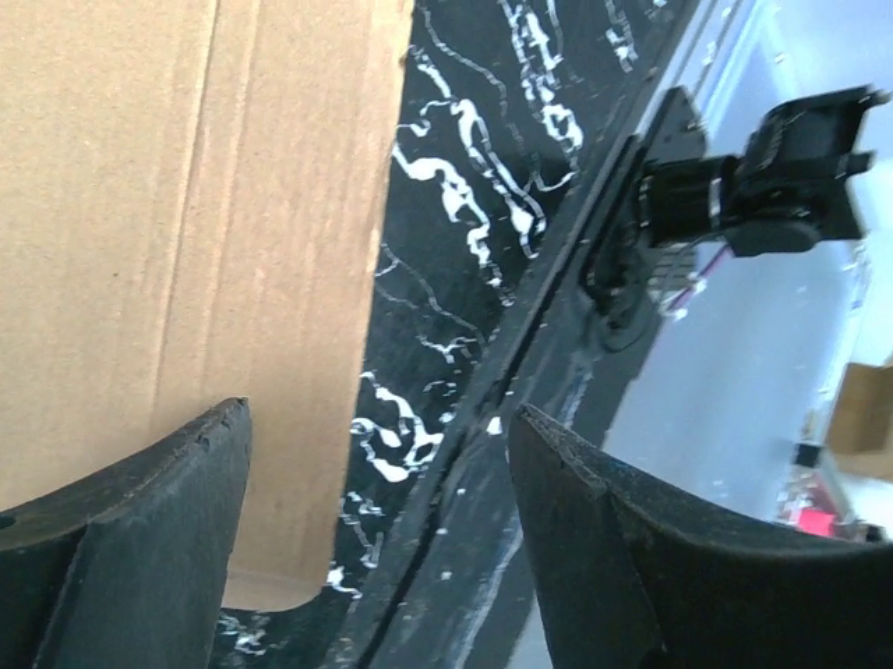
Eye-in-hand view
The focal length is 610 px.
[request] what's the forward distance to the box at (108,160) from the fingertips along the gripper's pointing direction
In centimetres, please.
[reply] 5.0 centimetres forward.
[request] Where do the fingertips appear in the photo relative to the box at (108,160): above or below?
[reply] The fingertips appear below the box at (108,160) in the photo.
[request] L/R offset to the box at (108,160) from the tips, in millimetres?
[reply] Roughly 68 millimetres to the left for the box at (108,160).
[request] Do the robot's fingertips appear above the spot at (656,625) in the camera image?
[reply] Yes.
